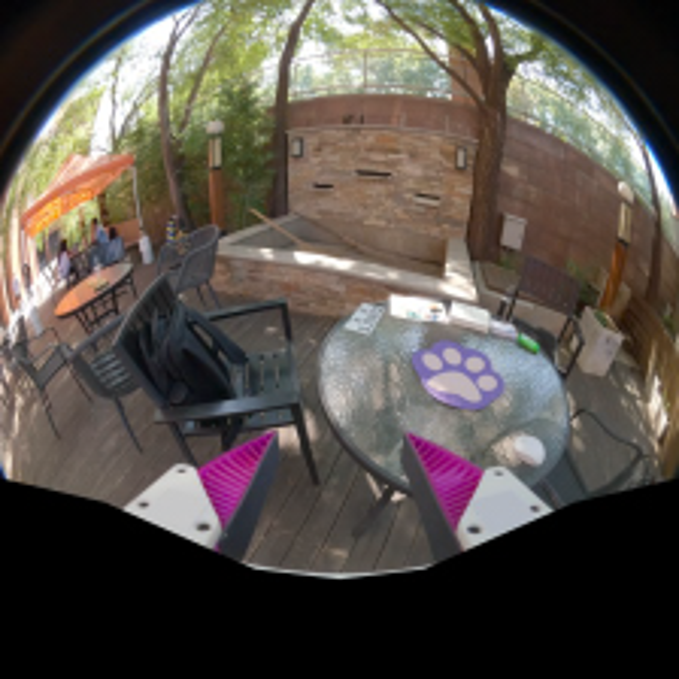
What's the camera depth reading for the spot at pixel [362, 286]?
Options: 1.92 meters | 15.69 meters | 3.86 meters | 7.78 meters
1.92 meters
What's the camera depth reading for the spot at pixel [237, 186]?
Options: 3.02 meters | 1.48 meters
3.02 meters
What's the camera depth reading for the spot at pixel [125, 259]?
Options: 3.26 meters | 2.08 meters
2.08 meters
What's the camera depth reading for the spot at pixel [222, 283]?
Options: 1.42 meters | 2.49 meters
2.49 meters
What's the camera depth reading for the spot at pixel [183, 280]?
Options: 1.65 meters | 0.77 meters | 3.55 meters | 7.65 meters
1.65 meters
What's the camera depth reading for the spot at pixel [201, 428]?
Options: 0.53 meters | 0.84 meters | 1.32 meters
0.84 meters
How far do you reckon the spot at pixel [222, 283] is from the spot at pixel [125, 259]?
Options: 1.27 meters | 0.73 meters
1.27 meters
Tell me the distance between the spot at pixel [362, 286] and the spot at pixel [237, 186].
Options: 2.57 meters | 11.26 meters | 6.88 meters | 4.21 meters
2.57 meters
